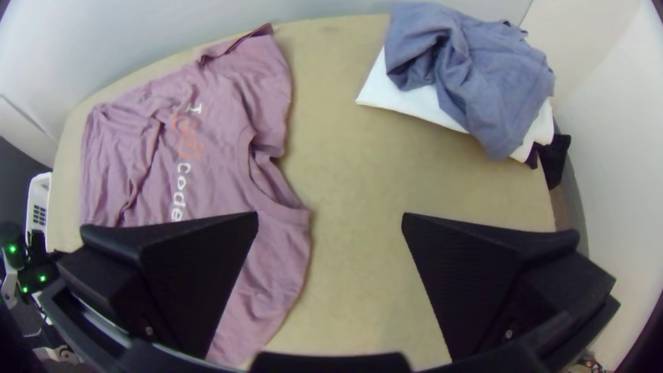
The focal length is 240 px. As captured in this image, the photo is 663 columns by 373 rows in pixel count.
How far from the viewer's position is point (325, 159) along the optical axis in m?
0.295

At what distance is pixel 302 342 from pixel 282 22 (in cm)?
55.8

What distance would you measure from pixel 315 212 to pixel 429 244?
0.201 meters

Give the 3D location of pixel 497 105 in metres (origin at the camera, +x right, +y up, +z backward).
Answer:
(0.175, 0.056, -0.203)

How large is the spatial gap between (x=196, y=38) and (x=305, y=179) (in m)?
0.421

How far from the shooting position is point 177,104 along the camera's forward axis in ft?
1.138

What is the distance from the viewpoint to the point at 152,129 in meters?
0.331

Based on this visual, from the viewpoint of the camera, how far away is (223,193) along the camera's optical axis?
0.925ft

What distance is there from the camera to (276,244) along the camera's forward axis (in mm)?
258

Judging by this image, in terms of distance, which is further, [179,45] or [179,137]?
[179,45]

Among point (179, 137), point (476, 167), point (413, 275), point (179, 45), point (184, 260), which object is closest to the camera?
point (184, 260)

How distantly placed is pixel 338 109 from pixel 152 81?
40.4 centimetres

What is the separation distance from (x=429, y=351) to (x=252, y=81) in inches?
18.08

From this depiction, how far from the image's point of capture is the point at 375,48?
0.362 metres

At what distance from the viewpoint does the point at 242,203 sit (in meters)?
0.275

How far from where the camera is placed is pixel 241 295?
9.27 inches

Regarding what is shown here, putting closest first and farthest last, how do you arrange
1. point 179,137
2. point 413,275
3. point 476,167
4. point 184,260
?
point 184,260, point 413,275, point 476,167, point 179,137

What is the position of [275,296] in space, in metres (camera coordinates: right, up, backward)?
(-0.066, -0.160, -0.236)

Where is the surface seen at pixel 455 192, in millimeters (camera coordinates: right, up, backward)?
(156, -43, -269)

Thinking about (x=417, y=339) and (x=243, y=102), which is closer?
(x=417, y=339)

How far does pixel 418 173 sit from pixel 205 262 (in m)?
0.265

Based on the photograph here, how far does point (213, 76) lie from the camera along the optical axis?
36.2 centimetres

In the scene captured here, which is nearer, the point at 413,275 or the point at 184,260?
the point at 184,260
